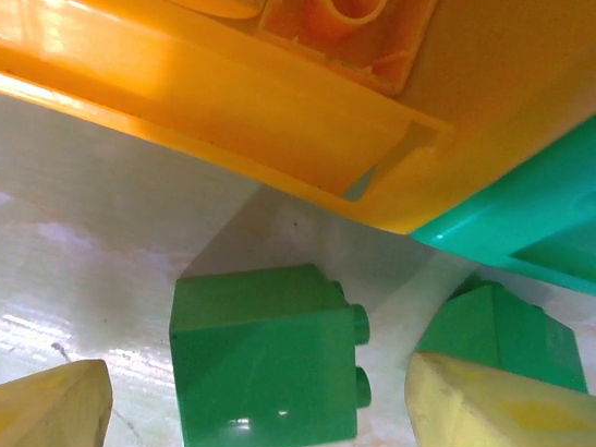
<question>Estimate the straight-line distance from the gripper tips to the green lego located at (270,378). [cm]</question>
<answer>0.7 centimetres</answer>
